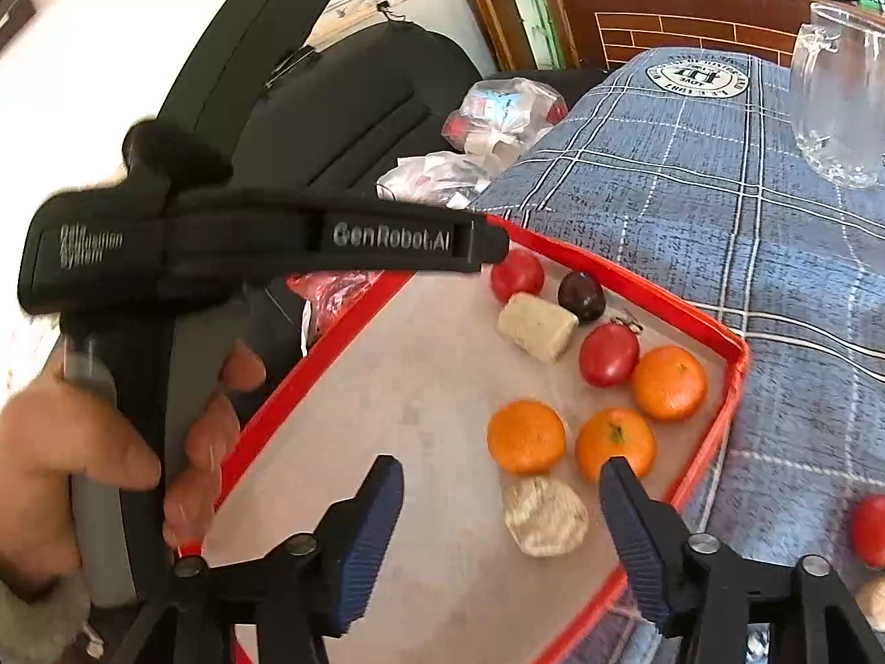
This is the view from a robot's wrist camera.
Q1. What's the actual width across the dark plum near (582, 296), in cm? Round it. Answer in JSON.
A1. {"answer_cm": 3}

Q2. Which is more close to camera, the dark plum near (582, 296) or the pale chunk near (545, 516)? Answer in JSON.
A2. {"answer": "pale chunk"}

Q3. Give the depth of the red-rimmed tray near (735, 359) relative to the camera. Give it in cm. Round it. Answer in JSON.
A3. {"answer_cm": 18}

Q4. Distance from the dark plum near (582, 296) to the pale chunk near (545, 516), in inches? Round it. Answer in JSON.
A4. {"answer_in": 4}

